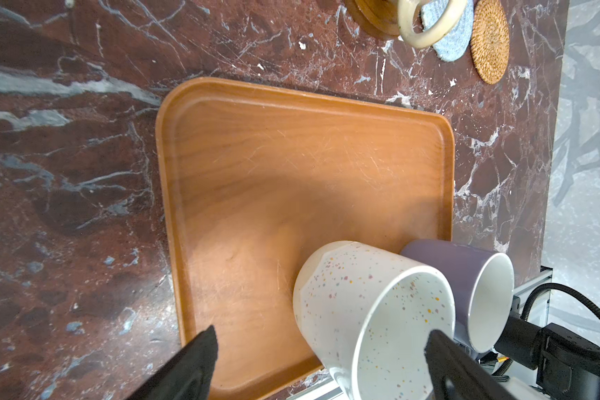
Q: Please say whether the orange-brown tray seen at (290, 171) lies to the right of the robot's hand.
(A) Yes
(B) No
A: B
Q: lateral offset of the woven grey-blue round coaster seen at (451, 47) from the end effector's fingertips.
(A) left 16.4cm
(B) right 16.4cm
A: B
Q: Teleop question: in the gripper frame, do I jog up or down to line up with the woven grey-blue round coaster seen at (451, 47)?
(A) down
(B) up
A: B
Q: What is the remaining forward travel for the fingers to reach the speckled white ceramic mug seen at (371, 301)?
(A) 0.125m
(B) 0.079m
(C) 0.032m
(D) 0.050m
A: C
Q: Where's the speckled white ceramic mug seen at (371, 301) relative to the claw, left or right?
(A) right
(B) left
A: A
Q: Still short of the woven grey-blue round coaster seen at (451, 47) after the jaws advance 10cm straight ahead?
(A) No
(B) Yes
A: B
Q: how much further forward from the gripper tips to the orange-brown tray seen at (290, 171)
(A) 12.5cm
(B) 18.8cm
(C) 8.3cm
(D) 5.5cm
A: A
